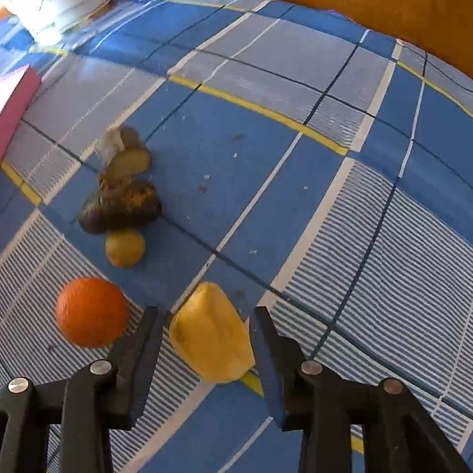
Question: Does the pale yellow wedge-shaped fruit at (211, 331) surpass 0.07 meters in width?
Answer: no

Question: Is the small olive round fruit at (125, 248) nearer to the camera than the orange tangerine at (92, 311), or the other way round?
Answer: orange tangerine

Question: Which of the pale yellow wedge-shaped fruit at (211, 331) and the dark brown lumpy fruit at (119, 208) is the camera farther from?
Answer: dark brown lumpy fruit

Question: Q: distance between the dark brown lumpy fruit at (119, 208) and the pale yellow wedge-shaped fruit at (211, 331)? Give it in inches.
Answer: 3.1

